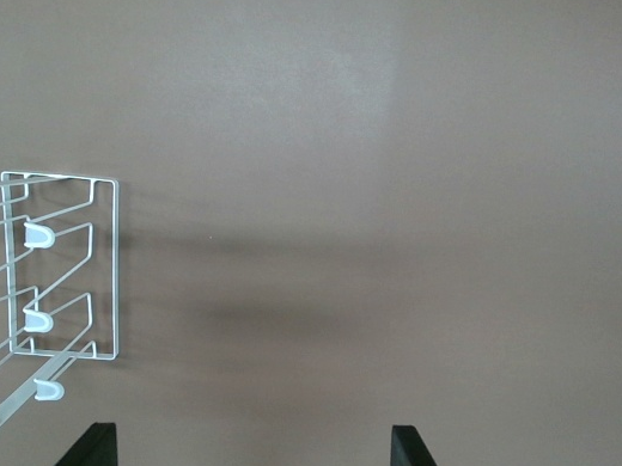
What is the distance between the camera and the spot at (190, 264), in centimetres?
56.0 centimetres
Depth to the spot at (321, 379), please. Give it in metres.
0.599 metres
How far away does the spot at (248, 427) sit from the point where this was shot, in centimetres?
60.7 centimetres
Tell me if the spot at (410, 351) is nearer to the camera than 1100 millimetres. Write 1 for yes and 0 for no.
1
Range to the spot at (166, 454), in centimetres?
60.7 centimetres
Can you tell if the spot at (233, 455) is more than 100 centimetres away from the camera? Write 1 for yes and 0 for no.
0
